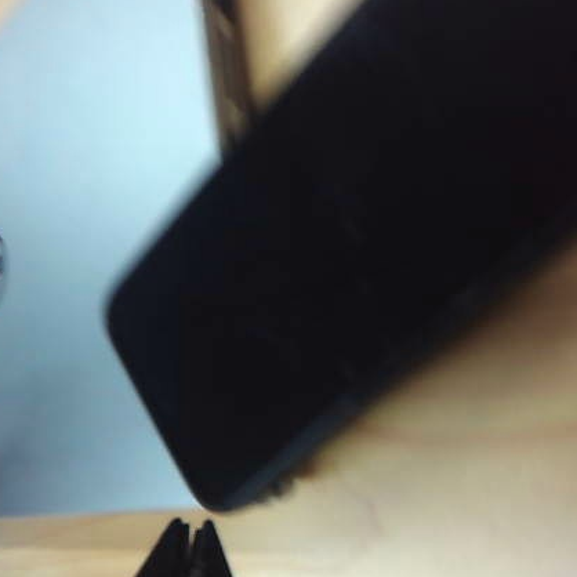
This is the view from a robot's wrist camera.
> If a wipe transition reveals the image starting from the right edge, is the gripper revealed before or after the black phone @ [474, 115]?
after
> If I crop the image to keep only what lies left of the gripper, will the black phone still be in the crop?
no
